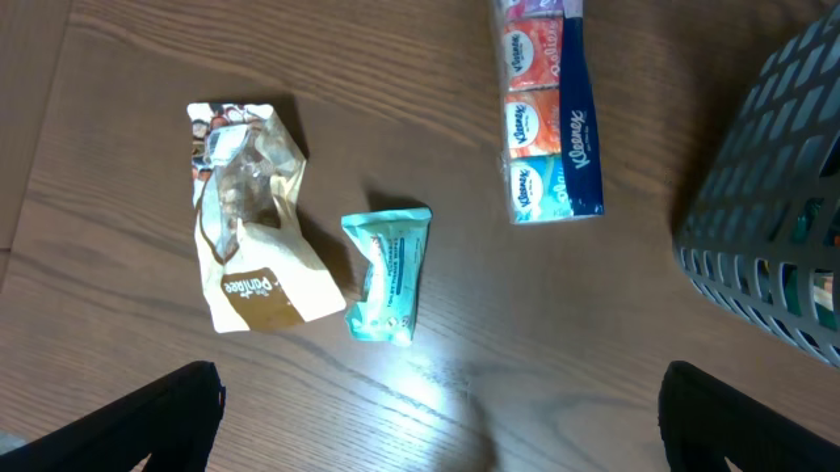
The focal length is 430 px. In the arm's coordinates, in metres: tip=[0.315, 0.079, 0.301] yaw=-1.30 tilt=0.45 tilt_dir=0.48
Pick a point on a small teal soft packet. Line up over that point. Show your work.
Small teal soft packet: pixel (386, 234)
Where the gripper would land: (454, 267)
Gap right in the image ≈ -0.057 m
Gap up in the image ≈ 0.033 m
Image right, in the arm's axes = (cos(yaw), sin(yaw)) = (cos(-1.30), sin(-1.30)) = (0.267, -0.964)
Image up, in the arm's axes = (-sin(yaw), cos(yaw)) = (0.964, 0.267)
Move = gap right · image right + gap up · image up = -0.057 · (0.267, -0.964) + 0.033 · (0.964, 0.267) = (0.017, 0.064) m
New position = tip + move = (0.315, 0.079) + (0.017, 0.064) = (0.332, 0.143) m
Length of the move = √(0.017² + 0.064²) = 0.066 m
Already lined up (within 0.02 m)? 0.066 ≥ 0.02, so no
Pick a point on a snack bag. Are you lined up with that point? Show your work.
Snack bag: pixel (267, 279)
Where the gripper would land: (454, 267)
Gap right in the image ≈ -0.166 m
Gap up in the image ≈ -0.010 m
Image right, in the arm's axes = (cos(yaw), sin(yaw)) = (cos(-1.30), sin(-1.30)) = (0.267, -0.964)
Image up, in the arm's axes = (-sin(yaw), cos(yaw)) = (0.964, 0.267)
Move = gap right · image right + gap up · image up = -0.166 · (0.267, -0.964) + (-0.010) · (0.964, 0.267) = (-0.054, 0.157) m
New position = tip + move = (0.315, 0.079) + (-0.054, 0.157) = (0.261, 0.236) m
Length of the move = √((-0.054)² + 0.157²) = 0.166 m
Lined up (within 0.02 m)? 0.166 ≥ 0.02, so no
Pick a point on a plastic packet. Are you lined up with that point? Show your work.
Plastic packet: pixel (549, 123)
Where the gripper would land: (454, 267)
Gap right in the image ≈ 0.076 m
Gap up in the image ≈ 0.121 m
Image right, in the arm's axes = (cos(yaw), sin(yaw)) = (cos(-1.30), sin(-1.30)) = (0.267, -0.964)
Image up, in the arm's axes = (-sin(yaw), cos(yaw)) = (0.964, 0.267)
Move = gap right · image right + gap up · image up = 0.076 · (0.267, -0.964) + 0.121 · (0.964, 0.267) = (0.137, -0.041) m
New position = tip + move = (0.315, 0.079) + (0.137, -0.041) = (0.452, 0.038) m
Length of the move = √(0.137² + (-0.041)²) = 0.143 m
Lined up (within 0.02 m)? 0.143 ≥ 0.02, so no
